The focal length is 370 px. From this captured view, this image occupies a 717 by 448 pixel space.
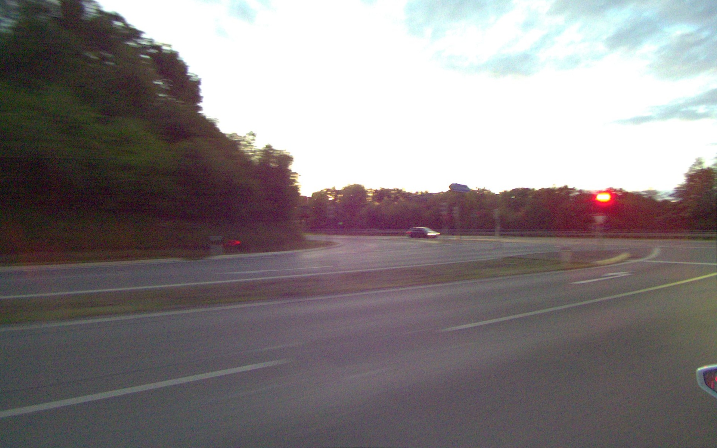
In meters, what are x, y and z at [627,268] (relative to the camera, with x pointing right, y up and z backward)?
(10.49, -1.61, -14.51)

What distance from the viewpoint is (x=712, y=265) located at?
15.2 m

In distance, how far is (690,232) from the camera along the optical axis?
48.3 meters

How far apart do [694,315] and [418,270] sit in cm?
887

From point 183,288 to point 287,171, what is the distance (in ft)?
72.6

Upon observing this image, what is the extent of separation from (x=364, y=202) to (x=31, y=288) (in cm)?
5770

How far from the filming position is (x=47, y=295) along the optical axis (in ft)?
27.4

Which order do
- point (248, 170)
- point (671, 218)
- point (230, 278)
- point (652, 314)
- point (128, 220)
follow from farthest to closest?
point (671, 218)
point (248, 170)
point (128, 220)
point (230, 278)
point (652, 314)

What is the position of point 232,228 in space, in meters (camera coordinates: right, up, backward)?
(-8.73, -0.10, -24.94)

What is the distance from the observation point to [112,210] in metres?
20.2

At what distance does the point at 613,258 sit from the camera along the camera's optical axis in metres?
18.1

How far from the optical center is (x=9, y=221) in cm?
1674

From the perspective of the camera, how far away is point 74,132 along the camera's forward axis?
20.1 metres

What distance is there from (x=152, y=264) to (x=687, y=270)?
21432mm

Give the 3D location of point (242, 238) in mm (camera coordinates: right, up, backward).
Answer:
(-7973, -748, -24636)

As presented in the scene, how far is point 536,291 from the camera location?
9486 millimetres

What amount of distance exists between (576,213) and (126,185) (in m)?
59.3

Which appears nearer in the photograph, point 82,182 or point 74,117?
point 82,182

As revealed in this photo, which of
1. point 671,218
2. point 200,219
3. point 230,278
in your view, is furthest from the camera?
point 671,218

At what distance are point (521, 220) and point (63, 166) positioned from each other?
202 feet

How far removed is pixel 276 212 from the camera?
30788 millimetres

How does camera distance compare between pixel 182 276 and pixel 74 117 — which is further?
pixel 74 117

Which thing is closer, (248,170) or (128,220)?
(128,220)
